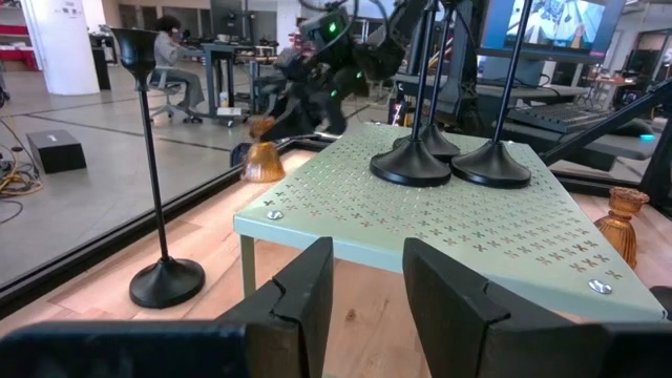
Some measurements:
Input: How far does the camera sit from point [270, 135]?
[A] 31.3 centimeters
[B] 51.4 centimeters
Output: [B]
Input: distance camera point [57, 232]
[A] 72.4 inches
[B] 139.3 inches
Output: [A]
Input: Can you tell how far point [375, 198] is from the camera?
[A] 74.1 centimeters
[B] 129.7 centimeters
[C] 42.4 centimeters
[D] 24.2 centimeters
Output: [D]
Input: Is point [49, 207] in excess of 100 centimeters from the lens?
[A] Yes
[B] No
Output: [A]
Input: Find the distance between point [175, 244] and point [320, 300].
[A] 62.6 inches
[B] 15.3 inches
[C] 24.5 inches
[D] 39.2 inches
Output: [B]
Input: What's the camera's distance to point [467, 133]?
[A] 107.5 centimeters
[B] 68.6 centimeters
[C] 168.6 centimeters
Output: [B]
